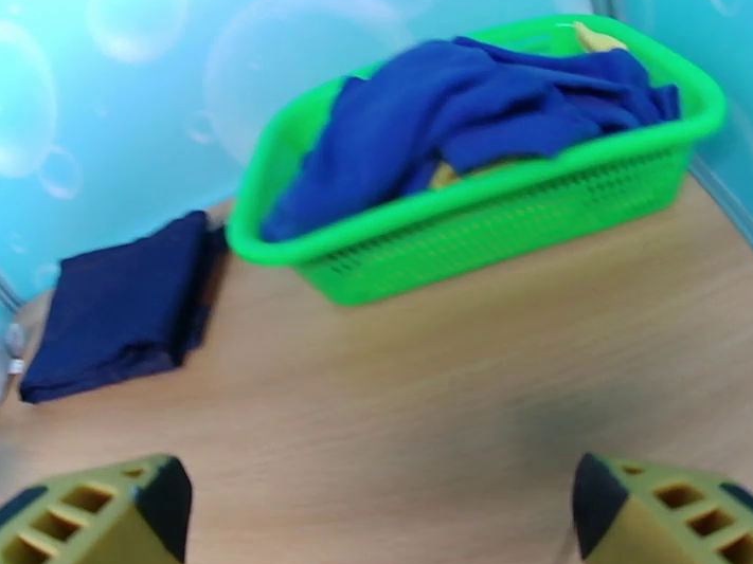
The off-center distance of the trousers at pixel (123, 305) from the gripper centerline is 27.5 cm left.
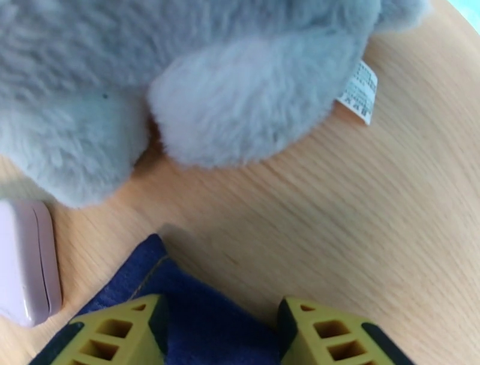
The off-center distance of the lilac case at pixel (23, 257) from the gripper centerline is 9.6 cm left.
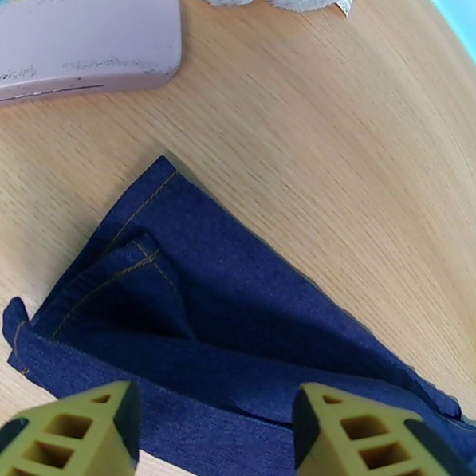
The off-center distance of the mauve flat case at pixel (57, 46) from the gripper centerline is 9.2 cm left.
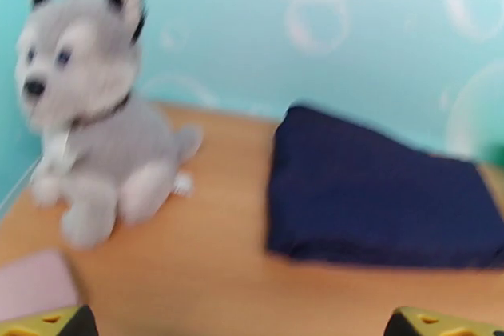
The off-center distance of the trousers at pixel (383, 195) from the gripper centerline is 15.7 cm right.
